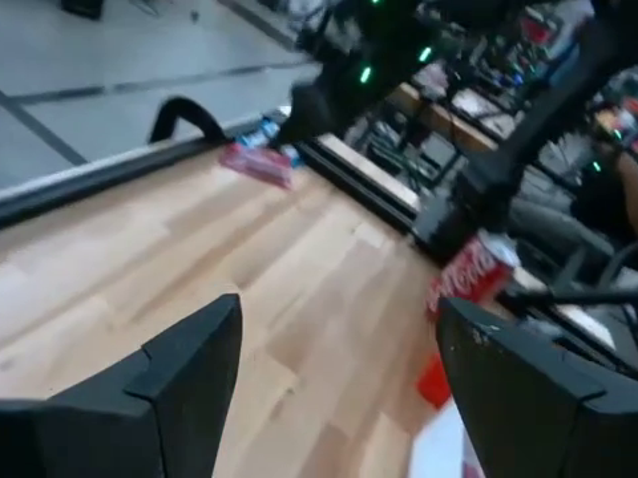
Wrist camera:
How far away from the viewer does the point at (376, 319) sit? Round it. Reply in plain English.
52 centimetres from the camera.
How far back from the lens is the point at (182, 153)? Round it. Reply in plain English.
Estimated at 56 centimetres.
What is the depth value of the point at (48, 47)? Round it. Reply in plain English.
It's about 238 centimetres away.
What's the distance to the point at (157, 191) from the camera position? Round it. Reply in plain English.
Close to 50 centimetres.
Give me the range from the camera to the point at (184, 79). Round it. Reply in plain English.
Around 290 centimetres.
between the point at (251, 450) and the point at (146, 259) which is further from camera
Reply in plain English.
The point at (146, 259) is deeper.
